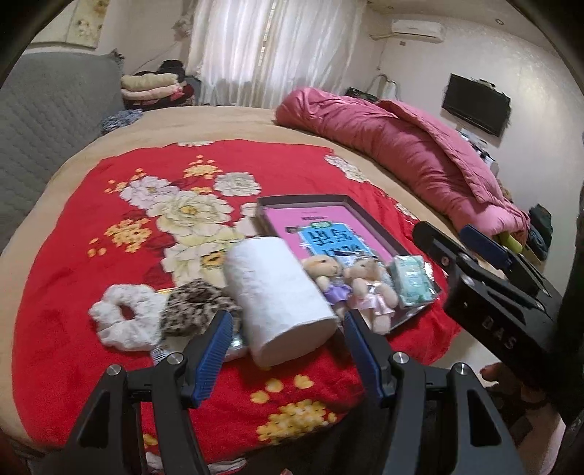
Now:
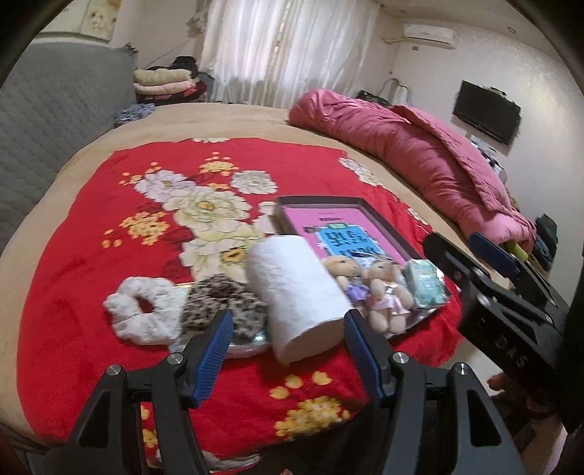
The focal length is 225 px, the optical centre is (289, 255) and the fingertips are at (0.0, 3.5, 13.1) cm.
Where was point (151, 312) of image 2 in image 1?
[132, 319]
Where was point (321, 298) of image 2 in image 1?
[300, 299]
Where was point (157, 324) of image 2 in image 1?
[138, 331]
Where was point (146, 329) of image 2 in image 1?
[128, 335]
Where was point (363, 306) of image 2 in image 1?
[345, 307]
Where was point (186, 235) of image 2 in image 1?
[168, 240]
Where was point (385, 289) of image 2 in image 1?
[368, 289]
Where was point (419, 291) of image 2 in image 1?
[405, 288]
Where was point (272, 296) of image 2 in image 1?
[246, 300]
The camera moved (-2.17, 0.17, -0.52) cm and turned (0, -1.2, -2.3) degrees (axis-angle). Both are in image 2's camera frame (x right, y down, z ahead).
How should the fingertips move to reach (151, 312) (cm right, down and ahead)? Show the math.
In image 1: (132, 319)
Lens distortion: too large to triangulate
Depth by eye ≈ 21.5 cm
Right of the camera ≈ -15.7 cm
Down from the camera ≈ 6.4 cm
Offset = (right, down, depth) - fingertips = (-15.7, 6.4, 21.5) - (0.0, 3.5, 13.1) = (-15.7, 2.9, 8.4) cm
If I closed now, would that point be between the fingertips? no
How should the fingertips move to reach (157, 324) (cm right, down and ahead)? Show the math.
In image 1: (138, 331)
Lens distortion: too large to triangulate
Depth by eye ≈ 19.5 cm
Right of the camera ≈ -13.6 cm
Down from the camera ≈ 7.1 cm
Offset = (right, down, depth) - fingertips = (-13.6, 7.1, 19.5) - (0.0, 3.5, 13.1) = (-13.6, 3.6, 6.4) cm
If I closed now, would that point be between the fingertips? no
